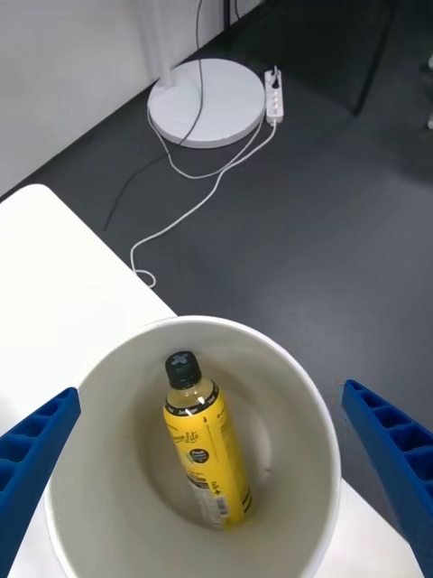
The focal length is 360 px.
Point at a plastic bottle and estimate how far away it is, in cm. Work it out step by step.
Position in the image: (206, 442)
Opposite edges: (176, 449), (234, 429)
Apparent size = sqrt((234 - 176)**2 + (449 - 429)**2) = 61 px
Physical size ~ 6.0 cm
Depth = focal length * physical size / apparent size = 360 * 6.0 / 61 = 35.4 cm
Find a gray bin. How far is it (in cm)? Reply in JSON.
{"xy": [117, 433], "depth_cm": 35.8}
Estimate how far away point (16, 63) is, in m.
1.272
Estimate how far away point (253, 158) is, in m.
1.578
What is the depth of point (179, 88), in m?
1.720
